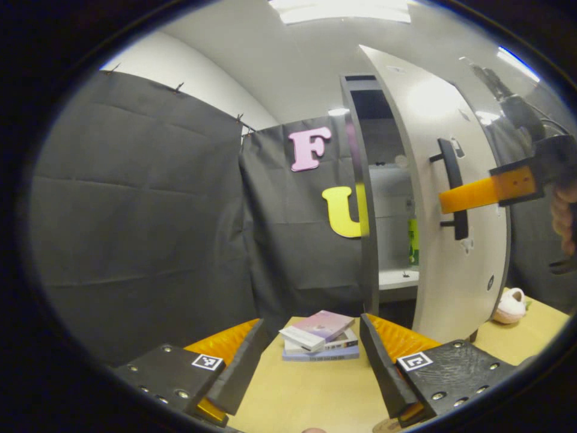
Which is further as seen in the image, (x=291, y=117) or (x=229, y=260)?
(x=291, y=117)

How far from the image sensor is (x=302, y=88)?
6.905 feet

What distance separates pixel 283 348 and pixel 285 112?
3.303m

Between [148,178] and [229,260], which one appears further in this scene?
[229,260]

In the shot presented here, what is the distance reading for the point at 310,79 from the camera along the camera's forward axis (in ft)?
6.271

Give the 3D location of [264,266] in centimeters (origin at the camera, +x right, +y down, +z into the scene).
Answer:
(-14.4, 32.9, 108.9)

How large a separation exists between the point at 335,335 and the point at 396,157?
80.0 cm

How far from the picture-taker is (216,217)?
1.019 metres

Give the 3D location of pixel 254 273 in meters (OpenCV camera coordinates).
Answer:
(-0.208, 0.385, 1.087)

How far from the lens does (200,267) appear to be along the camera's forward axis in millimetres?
868

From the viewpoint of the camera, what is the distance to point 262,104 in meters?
2.461

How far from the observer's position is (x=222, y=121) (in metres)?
1.161

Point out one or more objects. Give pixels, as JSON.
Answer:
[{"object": "bench", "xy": [311, 391]}]

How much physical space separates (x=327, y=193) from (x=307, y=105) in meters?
2.332

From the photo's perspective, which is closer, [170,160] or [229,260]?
[170,160]

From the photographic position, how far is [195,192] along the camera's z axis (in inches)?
36.37

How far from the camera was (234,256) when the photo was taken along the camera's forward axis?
1.028 metres

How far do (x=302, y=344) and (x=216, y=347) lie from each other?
577 millimetres
